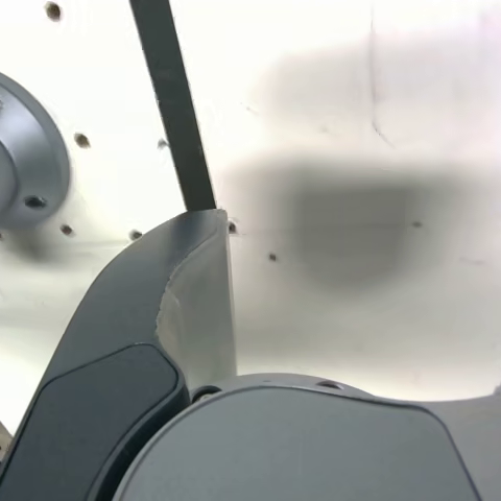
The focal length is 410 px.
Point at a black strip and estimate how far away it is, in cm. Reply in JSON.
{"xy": [172, 105], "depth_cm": 22.1}
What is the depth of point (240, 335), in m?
0.315
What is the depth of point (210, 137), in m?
0.228
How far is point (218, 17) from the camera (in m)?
0.193
